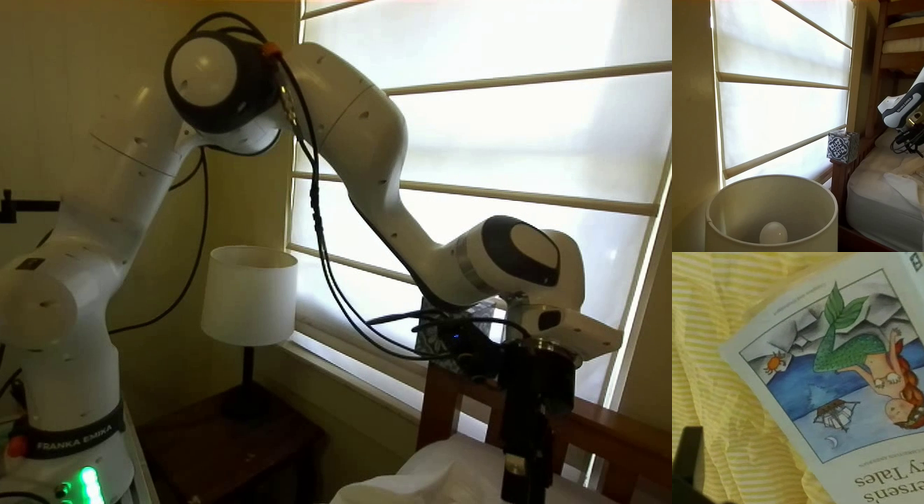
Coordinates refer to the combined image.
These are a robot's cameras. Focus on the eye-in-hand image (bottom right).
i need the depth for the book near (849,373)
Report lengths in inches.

around 11.1 in

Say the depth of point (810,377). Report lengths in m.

around 0.289 m

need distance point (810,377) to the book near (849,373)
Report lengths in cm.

around 2.6 cm

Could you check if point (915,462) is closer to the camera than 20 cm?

no

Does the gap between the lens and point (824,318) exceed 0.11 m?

yes

